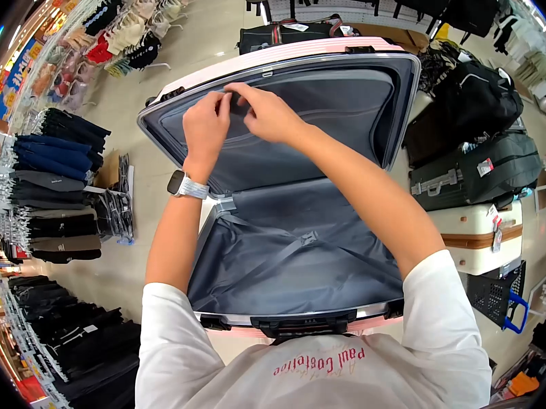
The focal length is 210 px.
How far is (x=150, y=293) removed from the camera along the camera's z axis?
241 millimetres

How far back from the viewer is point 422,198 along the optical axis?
110.5cm

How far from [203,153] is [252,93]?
12.2 cm

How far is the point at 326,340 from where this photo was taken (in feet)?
0.91

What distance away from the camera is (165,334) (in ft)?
0.66

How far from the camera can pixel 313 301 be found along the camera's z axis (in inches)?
19.40

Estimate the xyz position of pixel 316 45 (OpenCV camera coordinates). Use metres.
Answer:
(0.082, -0.306, 0.314)

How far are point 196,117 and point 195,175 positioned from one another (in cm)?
8.9

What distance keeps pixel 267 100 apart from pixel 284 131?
59mm

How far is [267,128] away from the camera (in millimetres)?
301

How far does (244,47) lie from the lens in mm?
576

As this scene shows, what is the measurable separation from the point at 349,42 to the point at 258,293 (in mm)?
657

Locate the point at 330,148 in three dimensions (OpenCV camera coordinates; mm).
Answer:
(79, -77, 277)

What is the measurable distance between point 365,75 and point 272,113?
199 millimetres

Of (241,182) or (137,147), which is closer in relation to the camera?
(241,182)

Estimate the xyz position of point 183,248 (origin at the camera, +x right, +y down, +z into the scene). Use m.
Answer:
(-0.133, 0.066, 0.289)

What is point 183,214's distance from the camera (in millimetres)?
297

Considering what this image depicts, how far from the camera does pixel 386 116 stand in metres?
0.43

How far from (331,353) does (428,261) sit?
0.19 m
